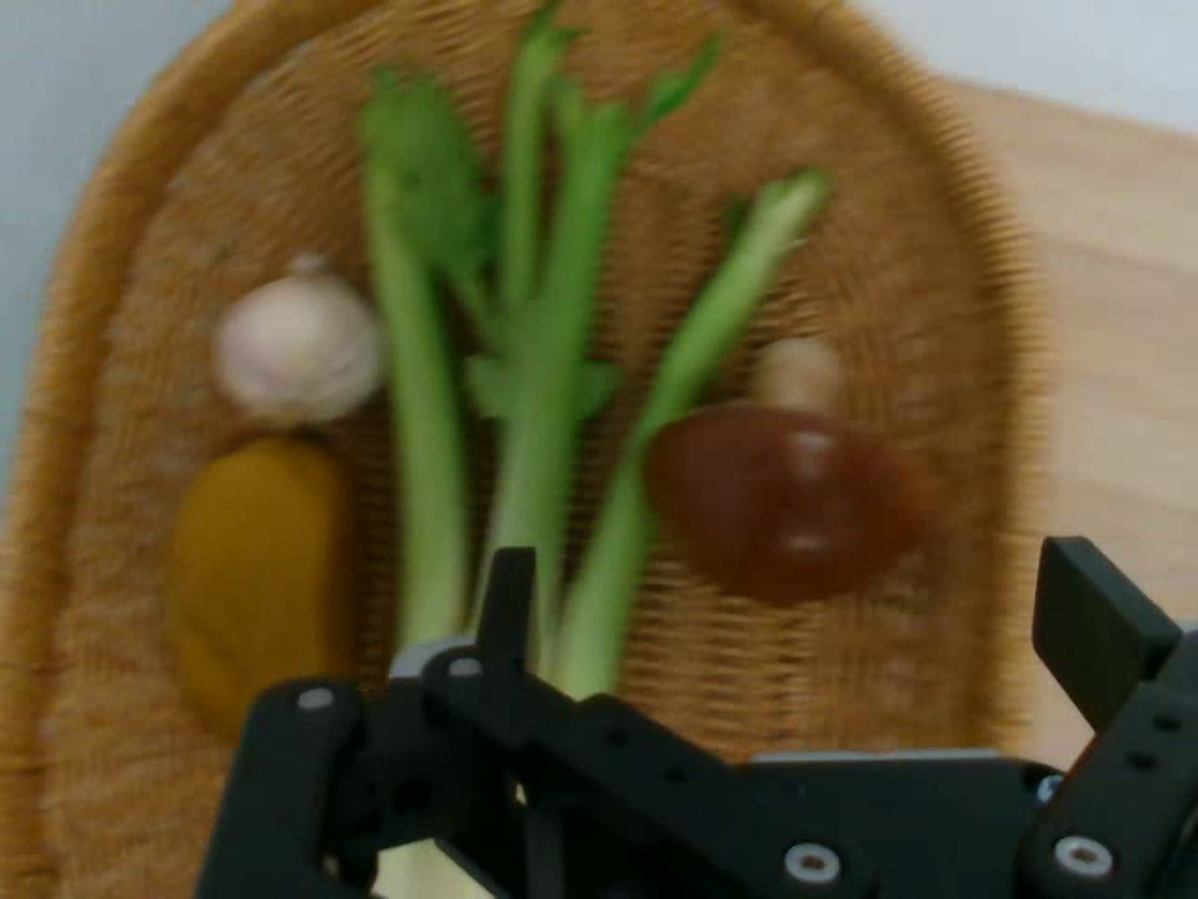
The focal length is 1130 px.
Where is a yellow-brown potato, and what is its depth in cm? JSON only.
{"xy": [259, 572], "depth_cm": 32.2}
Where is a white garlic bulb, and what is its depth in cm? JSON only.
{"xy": [296, 360], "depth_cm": 33.1}
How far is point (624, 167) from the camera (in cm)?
34.5
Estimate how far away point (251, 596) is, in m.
0.322
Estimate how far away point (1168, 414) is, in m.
0.335
